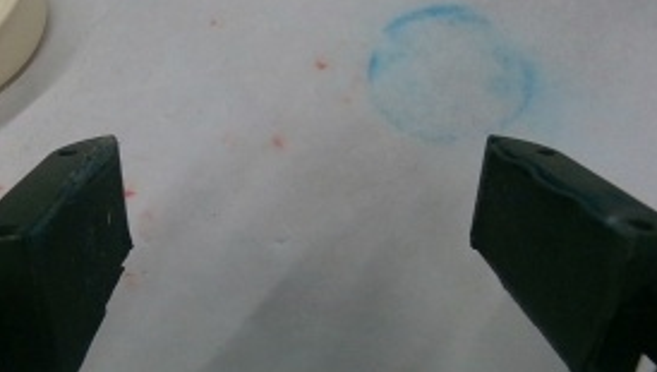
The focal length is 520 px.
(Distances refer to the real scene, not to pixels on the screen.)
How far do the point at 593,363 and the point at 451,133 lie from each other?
0.077 meters

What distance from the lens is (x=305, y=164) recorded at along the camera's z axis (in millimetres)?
145

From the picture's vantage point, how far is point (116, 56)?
0.169 metres

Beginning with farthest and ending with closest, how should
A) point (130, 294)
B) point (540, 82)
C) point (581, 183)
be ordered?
point (540, 82)
point (130, 294)
point (581, 183)

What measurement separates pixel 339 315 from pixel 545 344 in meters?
0.046

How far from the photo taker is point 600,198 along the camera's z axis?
0.082 metres

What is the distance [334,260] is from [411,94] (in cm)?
5.4

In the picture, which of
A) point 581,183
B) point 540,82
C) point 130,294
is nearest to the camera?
point 581,183

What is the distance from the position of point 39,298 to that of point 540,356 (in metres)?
0.103

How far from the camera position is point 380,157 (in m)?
0.144

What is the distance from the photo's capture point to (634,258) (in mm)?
74

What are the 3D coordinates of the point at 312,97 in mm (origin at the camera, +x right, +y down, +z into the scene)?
(-5, -26, 155)

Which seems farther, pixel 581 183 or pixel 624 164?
pixel 624 164

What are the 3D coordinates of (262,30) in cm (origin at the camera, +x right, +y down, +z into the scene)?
(-2.2, -5.0, 16.9)

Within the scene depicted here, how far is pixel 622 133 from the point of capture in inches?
5.62

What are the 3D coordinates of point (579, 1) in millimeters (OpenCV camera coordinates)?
(73, -54, 164)

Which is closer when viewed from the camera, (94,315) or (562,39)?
(94,315)

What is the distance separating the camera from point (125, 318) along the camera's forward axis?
128 millimetres

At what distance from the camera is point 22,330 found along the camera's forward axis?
0.233ft

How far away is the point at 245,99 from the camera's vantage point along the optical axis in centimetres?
15.7

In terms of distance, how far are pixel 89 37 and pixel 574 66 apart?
15.3cm

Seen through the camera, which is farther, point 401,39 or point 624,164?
point 401,39

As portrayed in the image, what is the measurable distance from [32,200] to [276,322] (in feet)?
0.218
